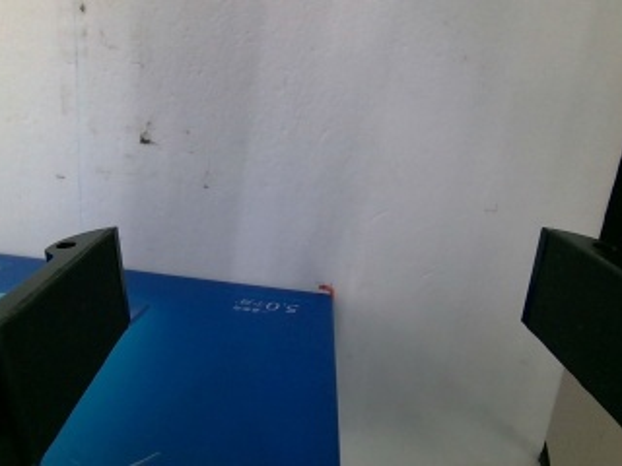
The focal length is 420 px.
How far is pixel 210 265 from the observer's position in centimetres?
25.2

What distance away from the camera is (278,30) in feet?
0.728

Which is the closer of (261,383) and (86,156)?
(261,383)

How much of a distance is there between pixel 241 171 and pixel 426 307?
0.135m

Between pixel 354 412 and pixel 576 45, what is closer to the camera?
pixel 576 45

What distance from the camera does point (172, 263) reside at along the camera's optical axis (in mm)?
252

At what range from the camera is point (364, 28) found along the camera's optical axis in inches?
8.71

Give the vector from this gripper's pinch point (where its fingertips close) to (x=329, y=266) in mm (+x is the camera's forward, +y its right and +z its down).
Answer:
(137, 7, 13)

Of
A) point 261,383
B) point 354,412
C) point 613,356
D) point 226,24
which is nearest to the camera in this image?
point 613,356

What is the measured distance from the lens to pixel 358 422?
274 millimetres

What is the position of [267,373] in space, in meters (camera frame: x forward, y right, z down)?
(0.168, -0.018, 0.056)

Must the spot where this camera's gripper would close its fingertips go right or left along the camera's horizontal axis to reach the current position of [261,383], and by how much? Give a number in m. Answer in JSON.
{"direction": "left", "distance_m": 0.023}

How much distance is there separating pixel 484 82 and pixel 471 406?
194 millimetres

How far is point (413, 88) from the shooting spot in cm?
22.8

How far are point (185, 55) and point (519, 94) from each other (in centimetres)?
18.0

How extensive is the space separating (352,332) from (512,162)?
133 millimetres

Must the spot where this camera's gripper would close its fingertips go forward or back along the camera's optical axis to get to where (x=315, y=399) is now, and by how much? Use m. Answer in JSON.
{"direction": "forward", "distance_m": 0.042}

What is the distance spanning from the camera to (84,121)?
234 millimetres

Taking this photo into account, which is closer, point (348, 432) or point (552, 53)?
point (552, 53)

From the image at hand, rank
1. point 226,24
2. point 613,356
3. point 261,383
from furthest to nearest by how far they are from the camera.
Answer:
point 226,24
point 261,383
point 613,356

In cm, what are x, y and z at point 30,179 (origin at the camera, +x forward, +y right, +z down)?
(24.2, -16.8, -3.2)

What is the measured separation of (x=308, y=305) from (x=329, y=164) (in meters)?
0.080

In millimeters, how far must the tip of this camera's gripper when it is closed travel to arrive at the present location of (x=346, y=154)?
133

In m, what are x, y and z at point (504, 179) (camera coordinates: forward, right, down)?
(0.238, 0.106, -0.029)

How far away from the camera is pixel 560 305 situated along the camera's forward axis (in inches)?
3.65

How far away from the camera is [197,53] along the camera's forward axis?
0.225 m

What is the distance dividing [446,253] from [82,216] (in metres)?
0.216
